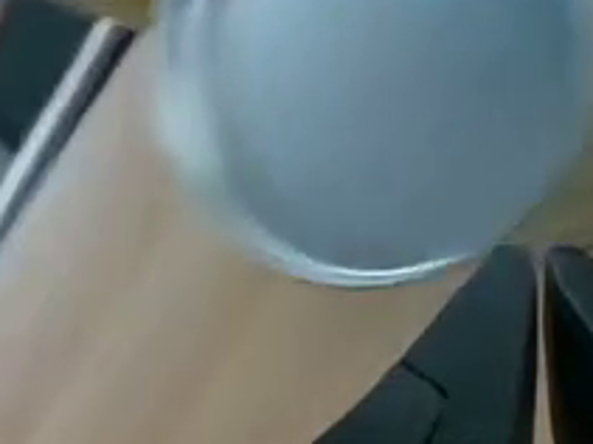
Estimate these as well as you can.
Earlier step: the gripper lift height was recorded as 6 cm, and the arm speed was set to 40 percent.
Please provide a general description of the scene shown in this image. A blurred, close-up view shows a round, pale grey-blue object with a shiny rim above a light tan surface. Dark gripper fingers are visible at the lower right, and a silvery bar runs beside a dark area at the upper left.
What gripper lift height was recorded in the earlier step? 6 cm
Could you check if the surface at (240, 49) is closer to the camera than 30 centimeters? yes
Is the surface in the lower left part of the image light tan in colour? Yes, the surface there is light tan.
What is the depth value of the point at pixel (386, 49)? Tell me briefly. 12.6 centimeters.
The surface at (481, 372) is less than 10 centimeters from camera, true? yes
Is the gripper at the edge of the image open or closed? The gripper appears to be closed or nearly closed, as only a narrow gap separates its dark fingers.
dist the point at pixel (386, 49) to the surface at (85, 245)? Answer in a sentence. I'd say 16.6 centimeters.
